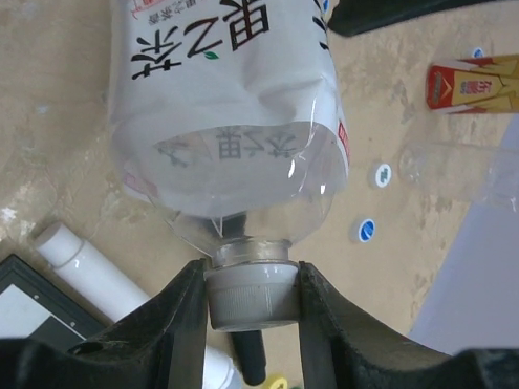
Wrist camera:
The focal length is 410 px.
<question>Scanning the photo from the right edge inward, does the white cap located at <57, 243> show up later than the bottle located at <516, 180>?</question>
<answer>yes</answer>
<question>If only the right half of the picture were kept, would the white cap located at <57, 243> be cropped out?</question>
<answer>yes</answer>
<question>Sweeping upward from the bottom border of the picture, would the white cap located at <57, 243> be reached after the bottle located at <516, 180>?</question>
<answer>no</answer>
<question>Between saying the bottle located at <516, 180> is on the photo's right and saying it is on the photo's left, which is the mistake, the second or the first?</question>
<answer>the second</answer>
